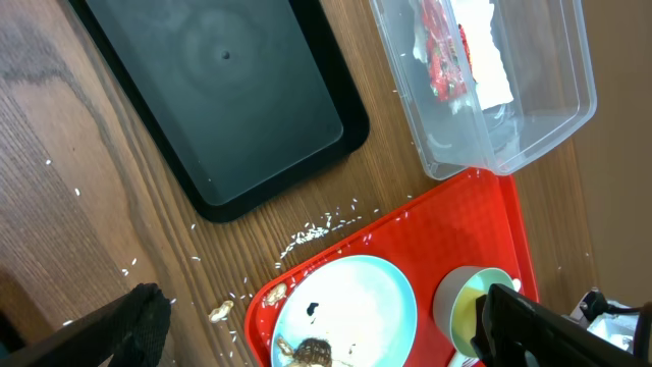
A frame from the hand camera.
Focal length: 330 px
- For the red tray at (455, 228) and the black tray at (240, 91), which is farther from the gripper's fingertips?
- The red tray
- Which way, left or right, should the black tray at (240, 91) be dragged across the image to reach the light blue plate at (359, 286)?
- Right
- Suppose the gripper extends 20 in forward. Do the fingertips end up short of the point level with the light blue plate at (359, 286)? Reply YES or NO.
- NO
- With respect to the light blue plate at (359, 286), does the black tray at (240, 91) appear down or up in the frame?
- Up
